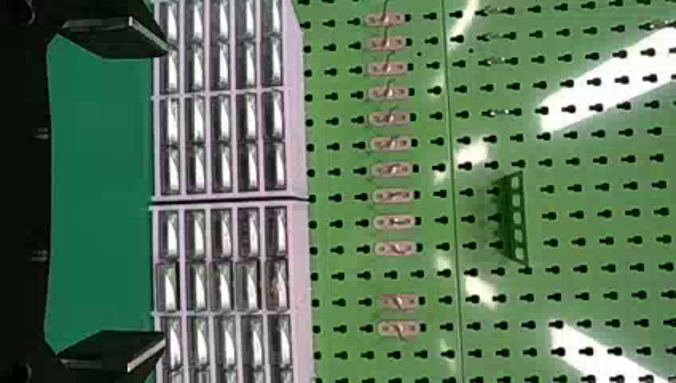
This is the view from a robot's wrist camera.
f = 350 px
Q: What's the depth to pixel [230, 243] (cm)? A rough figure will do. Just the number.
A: 51
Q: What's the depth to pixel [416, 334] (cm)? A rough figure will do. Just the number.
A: 64
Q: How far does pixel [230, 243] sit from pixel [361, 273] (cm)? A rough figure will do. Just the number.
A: 27
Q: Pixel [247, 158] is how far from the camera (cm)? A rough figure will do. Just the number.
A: 53
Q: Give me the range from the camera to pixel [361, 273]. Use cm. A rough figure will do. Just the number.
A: 67
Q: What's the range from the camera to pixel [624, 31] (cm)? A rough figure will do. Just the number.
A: 64
